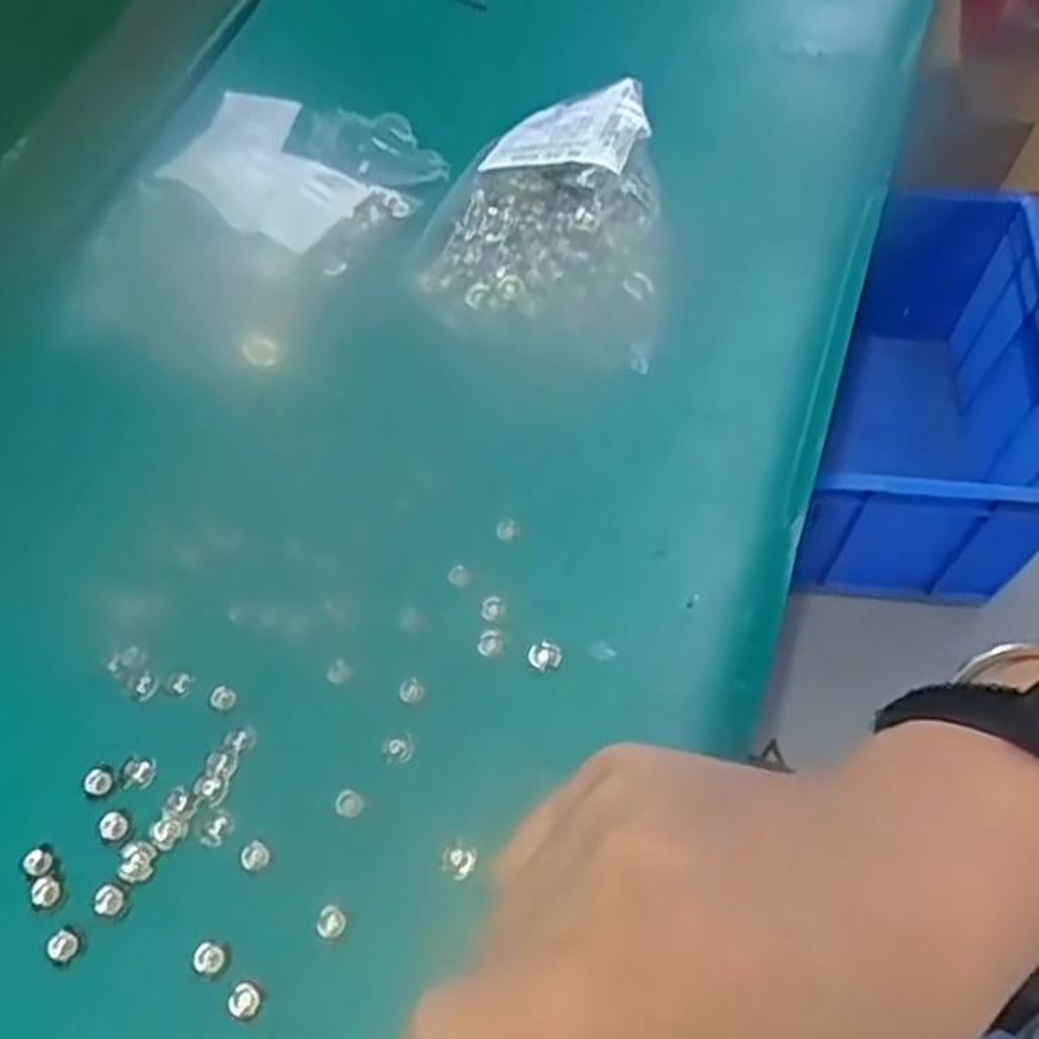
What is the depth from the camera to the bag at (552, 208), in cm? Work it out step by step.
Opposite edges: (611, 83), (611, 370)
Real size across the line of sight ≈ 10.6 cm
Size in the image = 370 - 83 = 287 px
Focal length ≈ 1000 px
Depth = focal length · real size / size in the image = 1000 · 10.6 / 287 = 36.9 cm
